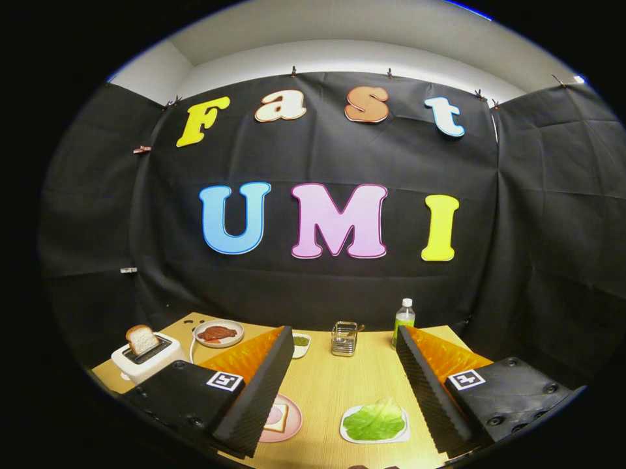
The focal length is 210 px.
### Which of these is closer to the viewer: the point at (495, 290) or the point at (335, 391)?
Looks like the point at (335, 391).

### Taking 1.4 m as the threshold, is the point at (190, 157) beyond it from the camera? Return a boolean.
False

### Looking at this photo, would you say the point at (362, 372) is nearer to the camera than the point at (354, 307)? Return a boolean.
True

